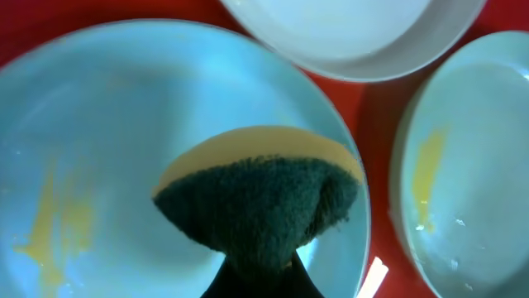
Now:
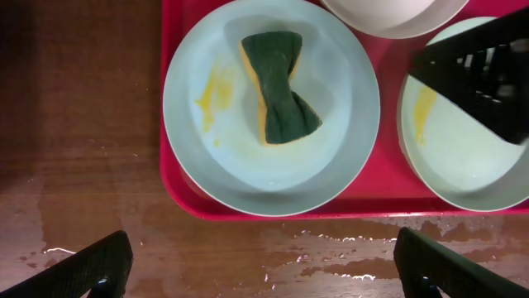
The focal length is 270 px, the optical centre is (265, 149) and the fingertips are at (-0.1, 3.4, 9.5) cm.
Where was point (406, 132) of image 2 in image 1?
[405, 215]
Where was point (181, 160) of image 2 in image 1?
out of view
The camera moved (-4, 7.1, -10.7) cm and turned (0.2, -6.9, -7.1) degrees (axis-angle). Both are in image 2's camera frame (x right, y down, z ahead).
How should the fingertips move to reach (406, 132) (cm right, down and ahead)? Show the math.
Match in image 1: (405, 215)
Lens distortion: small
Without the rotation = (405, 215) rotated by (-0.2, 6.9, 7.1) degrees = (439, 241)
Shift in y = 241 - 132 = 109 px
Pixels from centre = 241 - 149 = 92 px
Depth = (focal length * move down - pixels from centre * move ahead) / shift = (270 * 7.1 - 92 * (-10.7)) / 109 = (1917 - (-984.4)) / 109 = 2901.4 / 109 = 26.6 cm
Right of the camera ≈ 14.1 cm
Down from the camera ≈ -1.7 cm
Offset = (right, down, depth) - fingertips = (14.1, -1.7, 26.6) - (-0.1, 3.4, 9.5) = (14.2, -5.1, 17.1) cm
Would the fingertips close on that exact spot? no
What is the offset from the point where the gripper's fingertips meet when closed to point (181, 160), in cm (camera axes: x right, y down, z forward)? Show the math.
Match in image 1: out of view, so can't triangulate
Estimated depth ≈ 21.8 cm
Right of the camera = (x - centre x) * depth / focal length = (181 - 265) * 21.8 / 270 = -6.8 cm
Down from the camera = (y - centre y) * depth / focal length = (160 - 149) * 21.8 / 270 = 0.9 cm
Offset = (right, down, depth) - fingertips = (-6.8, 0.9, 21.8) - (-0.1, 3.4, 9.5) = (-6.7, -2.5, 12.3) cm
Would the fingertips close on that exact spot? no
